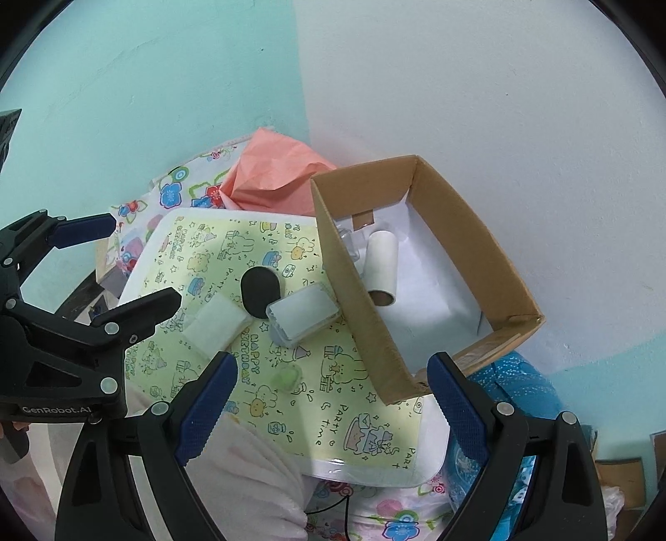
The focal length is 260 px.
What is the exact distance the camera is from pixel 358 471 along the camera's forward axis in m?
0.249

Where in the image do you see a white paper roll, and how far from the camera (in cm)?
(380, 266), 30.3 cm

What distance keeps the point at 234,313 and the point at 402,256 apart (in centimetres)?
23.4

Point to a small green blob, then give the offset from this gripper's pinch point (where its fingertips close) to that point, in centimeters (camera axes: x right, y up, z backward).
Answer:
(285, 378), offset (-6.0, -8.3, -16.1)

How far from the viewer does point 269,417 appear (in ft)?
0.859

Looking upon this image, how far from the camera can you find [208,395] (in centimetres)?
8.3

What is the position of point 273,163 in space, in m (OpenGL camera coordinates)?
(-0.093, 0.178, -0.356)

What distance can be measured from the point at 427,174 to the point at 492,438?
0.801 feet

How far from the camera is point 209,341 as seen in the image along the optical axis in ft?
0.899

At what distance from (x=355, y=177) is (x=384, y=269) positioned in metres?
0.114

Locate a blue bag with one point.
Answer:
(515,386)

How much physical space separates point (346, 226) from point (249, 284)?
13.8cm

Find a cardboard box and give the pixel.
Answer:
(354, 271)

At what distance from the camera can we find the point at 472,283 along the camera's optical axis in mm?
233

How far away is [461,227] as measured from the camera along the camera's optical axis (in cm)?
22.3

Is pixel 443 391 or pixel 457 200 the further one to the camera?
pixel 457 200

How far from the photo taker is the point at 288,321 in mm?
285

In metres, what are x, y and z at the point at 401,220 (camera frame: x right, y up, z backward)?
(0.086, 0.075, -0.312)

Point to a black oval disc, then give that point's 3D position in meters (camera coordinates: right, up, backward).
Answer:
[260,291], at (-0.091, -0.014, -0.306)

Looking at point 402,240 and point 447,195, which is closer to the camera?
point 447,195

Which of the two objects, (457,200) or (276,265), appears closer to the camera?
(457,200)

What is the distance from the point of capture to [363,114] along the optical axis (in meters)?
0.336

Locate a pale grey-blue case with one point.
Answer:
(303, 314)
